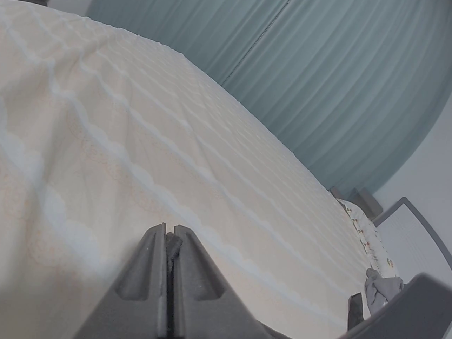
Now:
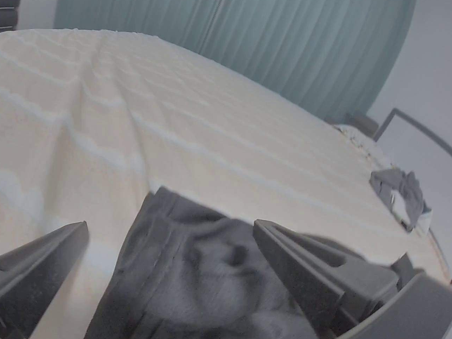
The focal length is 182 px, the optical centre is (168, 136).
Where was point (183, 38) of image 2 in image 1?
[209, 64]
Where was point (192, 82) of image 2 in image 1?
[202, 127]
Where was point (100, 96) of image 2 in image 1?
[16, 135]
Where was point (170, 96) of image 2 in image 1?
[157, 153]
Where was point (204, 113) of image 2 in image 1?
[200, 197]
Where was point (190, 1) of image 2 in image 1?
[228, 28]
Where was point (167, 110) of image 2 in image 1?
[134, 189]
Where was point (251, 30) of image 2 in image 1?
[283, 76]
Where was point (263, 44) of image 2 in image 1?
[290, 94]
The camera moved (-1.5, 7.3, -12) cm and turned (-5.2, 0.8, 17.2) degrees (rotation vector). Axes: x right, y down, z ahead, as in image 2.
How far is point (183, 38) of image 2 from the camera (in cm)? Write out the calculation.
Match in image 1: (209, 64)
Lens distortion: too large to triangulate
Depth ≈ 141.7 cm
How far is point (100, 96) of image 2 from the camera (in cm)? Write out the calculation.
Match in image 1: (16, 135)
Lens distortion: too large to triangulate
Depth ≈ 22.3 cm
